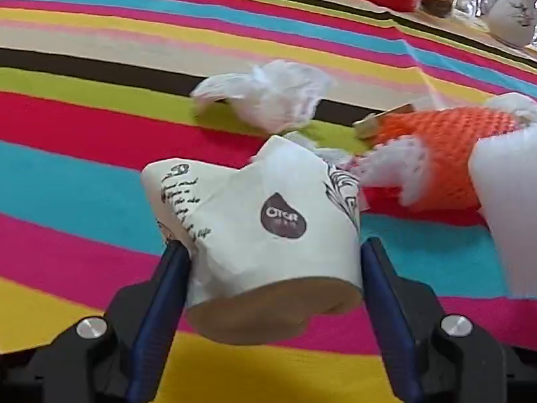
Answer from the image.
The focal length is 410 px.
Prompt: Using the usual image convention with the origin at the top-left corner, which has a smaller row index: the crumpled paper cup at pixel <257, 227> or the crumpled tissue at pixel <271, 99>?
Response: The crumpled tissue.

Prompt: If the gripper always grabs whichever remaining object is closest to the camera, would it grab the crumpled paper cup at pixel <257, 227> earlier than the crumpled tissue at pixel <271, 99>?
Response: Yes.

